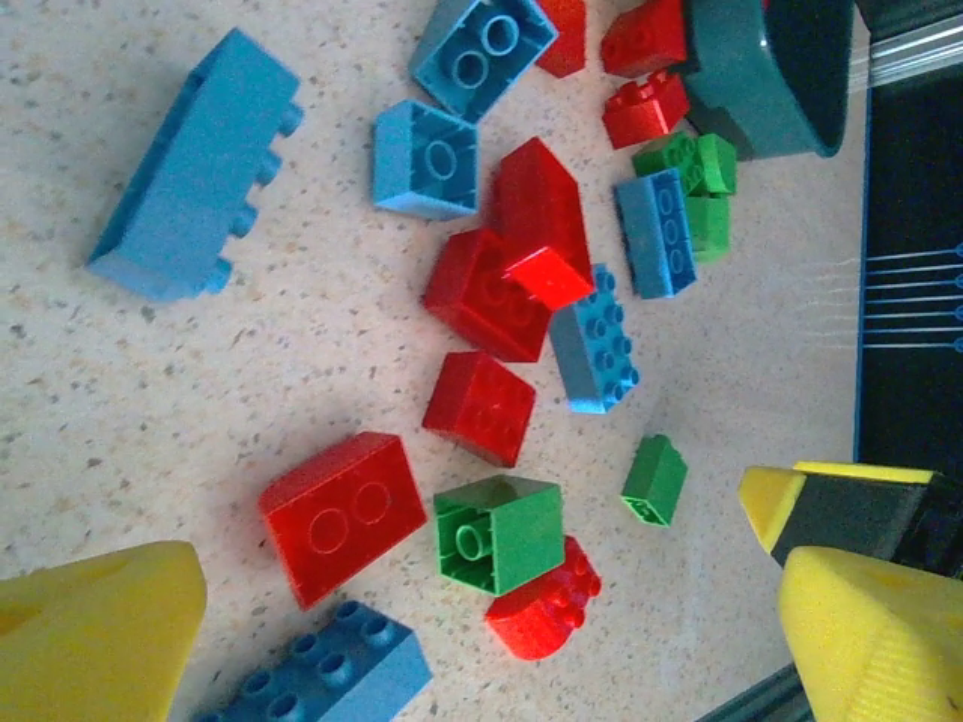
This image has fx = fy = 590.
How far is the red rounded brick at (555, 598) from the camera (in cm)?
25.7
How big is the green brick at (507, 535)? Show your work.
Actual span ~ 4.9 cm
Edge pixels: (437, 538), (563, 533)
Span in the image = sqrt((563 - 437)**2 + (538 - 533)**2) = 126 px
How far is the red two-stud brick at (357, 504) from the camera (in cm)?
17.7
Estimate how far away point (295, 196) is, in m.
0.18
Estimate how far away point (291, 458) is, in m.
0.18
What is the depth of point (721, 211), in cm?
33.9
